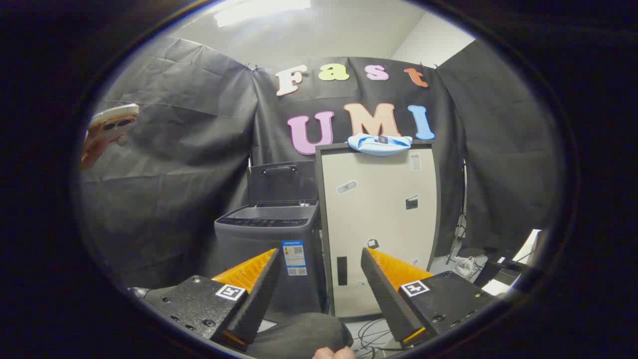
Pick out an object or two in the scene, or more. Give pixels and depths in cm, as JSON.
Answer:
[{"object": "tall cream cabinet", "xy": [379, 224], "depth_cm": 43.2}, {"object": "grey top-loading washing machine", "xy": [264, 246], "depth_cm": 44.7}, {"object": "light blue cloth", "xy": [380, 145], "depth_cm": 38.9}]

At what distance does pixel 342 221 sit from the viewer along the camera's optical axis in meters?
0.439

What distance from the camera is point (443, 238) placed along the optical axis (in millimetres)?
883

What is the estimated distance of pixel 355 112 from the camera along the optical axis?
2.965ft

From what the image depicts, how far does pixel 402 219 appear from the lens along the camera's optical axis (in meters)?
0.427

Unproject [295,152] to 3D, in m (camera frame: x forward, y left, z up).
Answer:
(0.969, 0.161, 0.236)

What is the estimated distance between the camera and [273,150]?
0.975 meters

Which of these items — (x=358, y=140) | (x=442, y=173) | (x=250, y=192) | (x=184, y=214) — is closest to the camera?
(x=358, y=140)

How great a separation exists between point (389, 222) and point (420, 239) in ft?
0.463

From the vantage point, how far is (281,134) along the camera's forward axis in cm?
97.1

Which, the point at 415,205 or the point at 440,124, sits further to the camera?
the point at 440,124

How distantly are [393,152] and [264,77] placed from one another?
1236mm

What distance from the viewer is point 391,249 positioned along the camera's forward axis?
0.432 meters

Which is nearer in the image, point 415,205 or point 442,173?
point 415,205

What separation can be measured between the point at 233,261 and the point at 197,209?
0.324 meters

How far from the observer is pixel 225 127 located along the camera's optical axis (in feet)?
2.405

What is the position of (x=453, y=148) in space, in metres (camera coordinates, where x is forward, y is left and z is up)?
(0.833, -0.913, 0.296)

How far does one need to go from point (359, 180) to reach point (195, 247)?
0.785 metres
